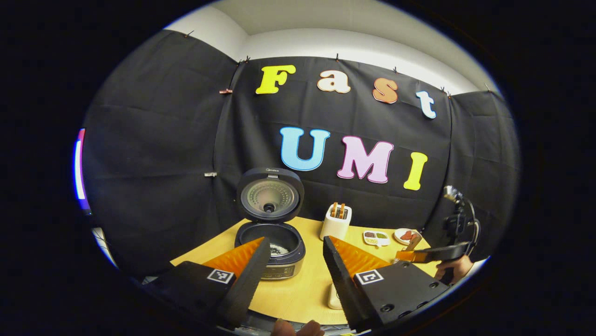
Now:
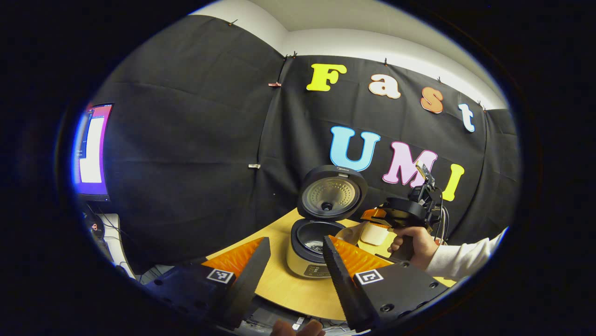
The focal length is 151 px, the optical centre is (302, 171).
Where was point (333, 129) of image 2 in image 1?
[282, 130]
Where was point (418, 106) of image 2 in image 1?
[370, 98]
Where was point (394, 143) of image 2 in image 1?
[345, 138]
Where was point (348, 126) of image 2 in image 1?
[297, 126]
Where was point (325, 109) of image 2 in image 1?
[273, 111]
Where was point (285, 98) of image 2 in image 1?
[236, 104]
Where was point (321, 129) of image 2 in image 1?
[271, 132]
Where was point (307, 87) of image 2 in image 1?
[256, 90]
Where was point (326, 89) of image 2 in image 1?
[274, 91]
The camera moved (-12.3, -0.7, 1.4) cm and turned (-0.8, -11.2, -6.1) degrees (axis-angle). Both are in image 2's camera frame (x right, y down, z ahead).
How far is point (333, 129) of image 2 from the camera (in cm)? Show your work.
Match in image 1: (282, 130)
Lens distortion: too large to triangulate
Estimated depth ≈ 98.7 cm
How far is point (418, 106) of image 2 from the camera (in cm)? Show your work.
Match in image 1: (370, 98)
Lens distortion: too large to triangulate
Estimated depth ≈ 71.5 cm
